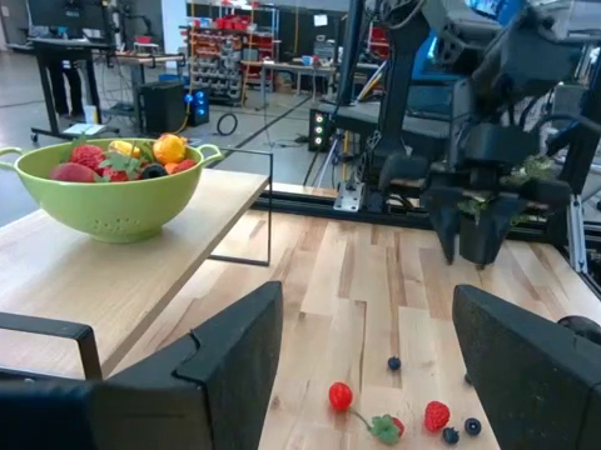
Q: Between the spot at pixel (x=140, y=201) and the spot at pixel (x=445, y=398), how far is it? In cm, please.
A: About 36.0 cm, straight-line.
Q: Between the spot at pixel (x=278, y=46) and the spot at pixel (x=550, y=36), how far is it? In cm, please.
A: About 433.8 cm, straight-line.
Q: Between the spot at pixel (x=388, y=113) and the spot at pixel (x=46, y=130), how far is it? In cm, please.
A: About 369.1 cm, straight-line.
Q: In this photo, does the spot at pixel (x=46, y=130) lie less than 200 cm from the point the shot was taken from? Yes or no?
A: No.
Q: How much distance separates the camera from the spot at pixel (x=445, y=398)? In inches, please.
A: It's 16.5 in away.
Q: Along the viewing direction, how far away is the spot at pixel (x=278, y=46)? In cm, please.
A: Roughly 427.3 cm from the viewpoint.
